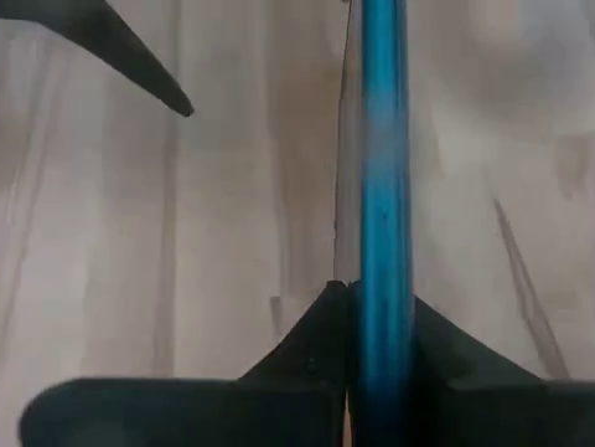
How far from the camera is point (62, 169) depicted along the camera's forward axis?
0.650 feet

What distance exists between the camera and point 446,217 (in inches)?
6.58

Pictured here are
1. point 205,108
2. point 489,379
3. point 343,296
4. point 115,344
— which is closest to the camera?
point 489,379

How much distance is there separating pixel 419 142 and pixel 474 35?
0.219ft

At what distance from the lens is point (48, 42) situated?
0.734 ft

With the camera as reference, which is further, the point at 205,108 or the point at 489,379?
the point at 205,108

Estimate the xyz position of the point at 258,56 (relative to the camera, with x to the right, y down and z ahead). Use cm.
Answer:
(-2.0, -8.5, 20.5)

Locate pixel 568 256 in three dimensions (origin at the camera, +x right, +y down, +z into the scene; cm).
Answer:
(11.1, 1.3, 15.6)

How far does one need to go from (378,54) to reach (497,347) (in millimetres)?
130

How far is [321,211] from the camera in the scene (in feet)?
0.575

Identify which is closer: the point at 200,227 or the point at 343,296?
the point at 343,296

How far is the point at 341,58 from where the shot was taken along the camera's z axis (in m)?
0.199

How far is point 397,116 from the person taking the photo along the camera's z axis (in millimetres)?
63

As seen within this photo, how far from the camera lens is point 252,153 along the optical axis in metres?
0.188

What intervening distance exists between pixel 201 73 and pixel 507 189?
0.515 feet

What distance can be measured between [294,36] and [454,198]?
0.380 ft

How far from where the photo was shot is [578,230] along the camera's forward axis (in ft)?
0.520
